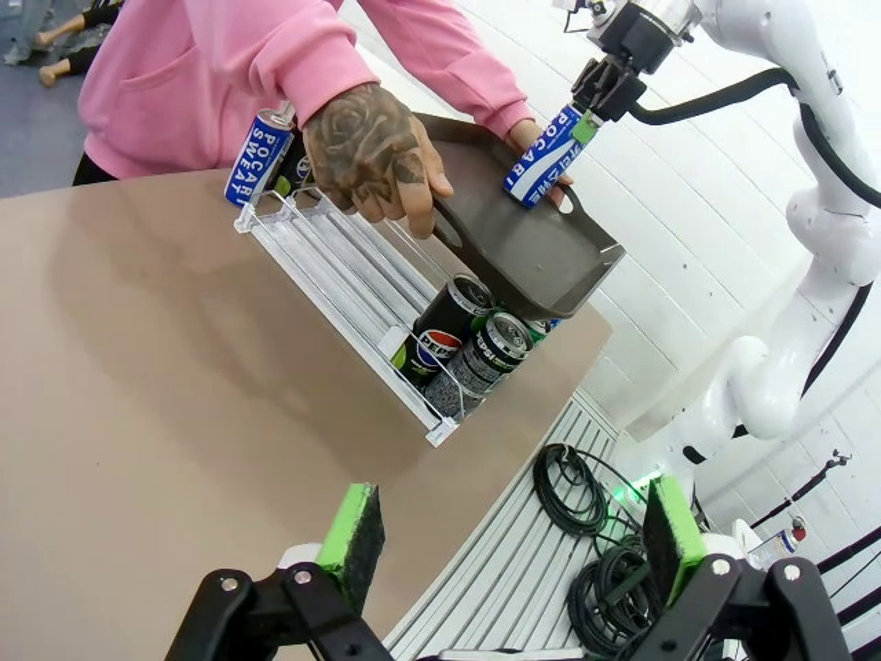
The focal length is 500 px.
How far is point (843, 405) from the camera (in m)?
1.504
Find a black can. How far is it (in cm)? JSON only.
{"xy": [463, 303], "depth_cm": 49.9}
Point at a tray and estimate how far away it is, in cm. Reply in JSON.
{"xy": [543, 258], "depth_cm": 56.0}
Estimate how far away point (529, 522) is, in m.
0.754
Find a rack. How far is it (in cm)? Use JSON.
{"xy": [372, 292], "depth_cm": 65.7}
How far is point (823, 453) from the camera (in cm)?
158.8
